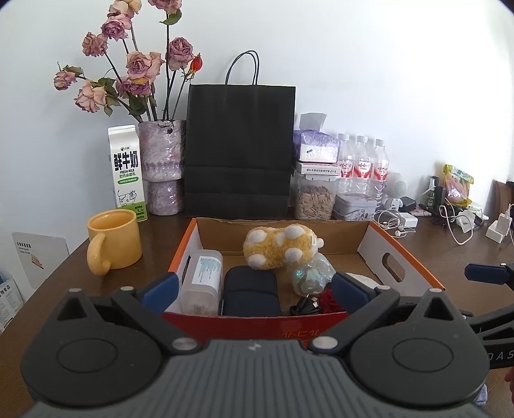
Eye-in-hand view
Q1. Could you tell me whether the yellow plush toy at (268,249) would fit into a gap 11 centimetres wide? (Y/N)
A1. Y.

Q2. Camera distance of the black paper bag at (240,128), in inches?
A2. Approx. 20.8 inches.

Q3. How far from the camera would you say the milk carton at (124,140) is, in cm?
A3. Approx. 46.8 centimetres.

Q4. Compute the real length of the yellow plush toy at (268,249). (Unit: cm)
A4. Approx. 11.2 centimetres.

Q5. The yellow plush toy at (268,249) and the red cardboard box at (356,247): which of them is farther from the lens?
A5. The red cardboard box.

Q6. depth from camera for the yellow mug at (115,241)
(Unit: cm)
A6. Approx. 33.8 centimetres.

